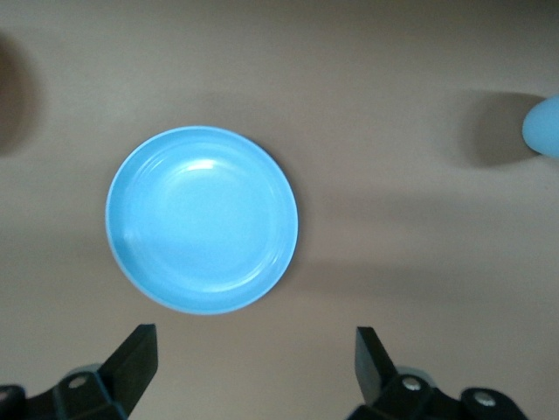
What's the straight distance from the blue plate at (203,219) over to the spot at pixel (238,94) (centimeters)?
13.6cm.
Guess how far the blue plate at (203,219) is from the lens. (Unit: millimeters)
366mm.
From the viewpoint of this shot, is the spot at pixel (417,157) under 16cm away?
No.
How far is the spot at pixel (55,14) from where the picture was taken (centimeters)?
33.7cm.
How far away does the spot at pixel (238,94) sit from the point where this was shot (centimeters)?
35.0cm.
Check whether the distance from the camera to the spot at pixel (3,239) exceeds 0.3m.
Yes.
